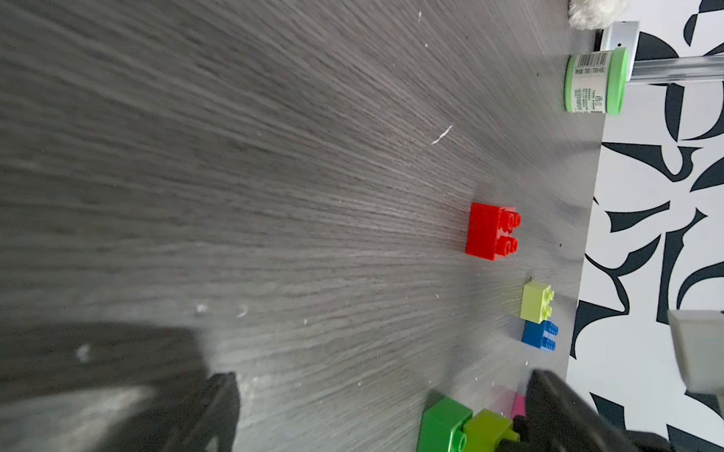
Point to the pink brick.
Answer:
(517, 404)

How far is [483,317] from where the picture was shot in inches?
10.92

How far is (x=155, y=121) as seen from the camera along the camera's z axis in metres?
0.081

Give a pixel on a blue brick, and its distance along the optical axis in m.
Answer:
(536, 333), 0.378 m

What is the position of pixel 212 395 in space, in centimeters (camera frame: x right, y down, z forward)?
(-3.5, 3.7, 8.9)

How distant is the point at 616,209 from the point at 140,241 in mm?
868

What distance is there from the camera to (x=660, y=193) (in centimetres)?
68.5

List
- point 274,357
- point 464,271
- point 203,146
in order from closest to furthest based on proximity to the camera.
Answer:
point 203,146
point 274,357
point 464,271

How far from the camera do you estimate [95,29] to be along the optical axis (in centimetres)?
7.0

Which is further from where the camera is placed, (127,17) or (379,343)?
(379,343)

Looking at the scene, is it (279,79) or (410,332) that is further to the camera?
(410,332)

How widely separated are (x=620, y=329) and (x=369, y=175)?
31.35 inches

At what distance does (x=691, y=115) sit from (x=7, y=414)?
953 mm

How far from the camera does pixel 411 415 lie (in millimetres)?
207

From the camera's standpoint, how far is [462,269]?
233 millimetres

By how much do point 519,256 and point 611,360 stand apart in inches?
22.39

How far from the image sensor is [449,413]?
22.5 cm

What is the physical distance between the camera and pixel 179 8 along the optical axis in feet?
0.263

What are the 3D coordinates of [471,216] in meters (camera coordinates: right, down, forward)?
(0.071, -0.006, 0.228)
